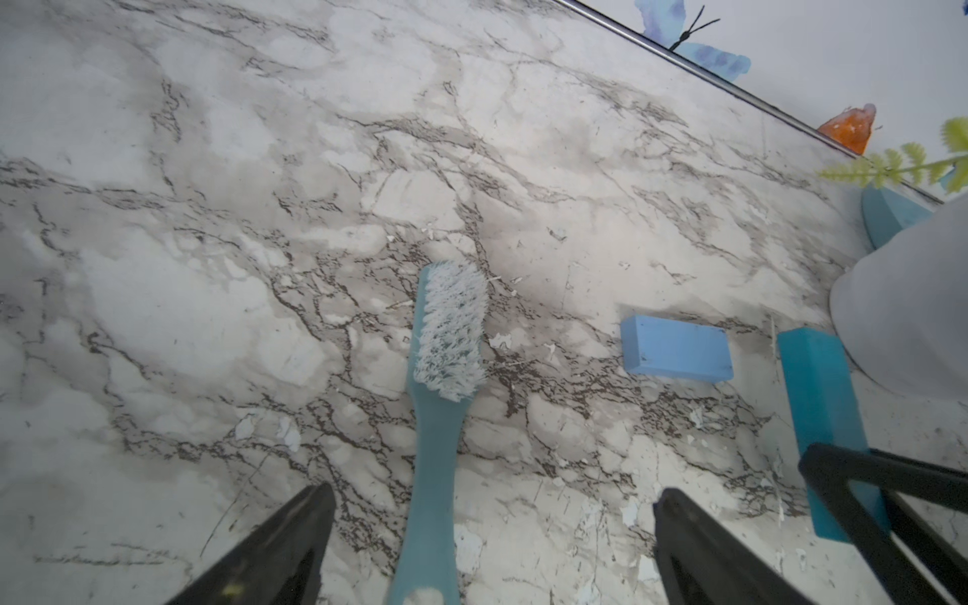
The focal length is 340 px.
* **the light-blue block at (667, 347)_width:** 3.1 cm
